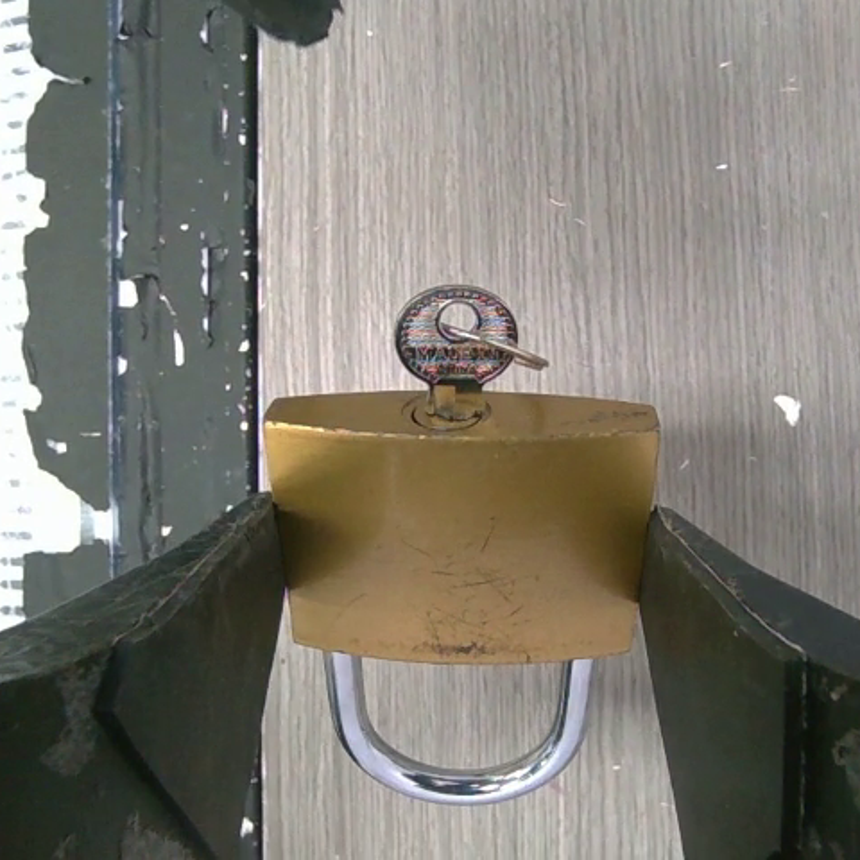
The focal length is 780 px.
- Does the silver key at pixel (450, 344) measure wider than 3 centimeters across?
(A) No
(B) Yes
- A
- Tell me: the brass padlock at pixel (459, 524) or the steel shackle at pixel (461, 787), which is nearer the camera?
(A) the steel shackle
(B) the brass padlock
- B
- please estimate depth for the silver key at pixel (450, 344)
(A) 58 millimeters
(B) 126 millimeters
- B
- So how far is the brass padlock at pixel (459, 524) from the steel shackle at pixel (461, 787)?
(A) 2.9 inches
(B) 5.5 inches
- A
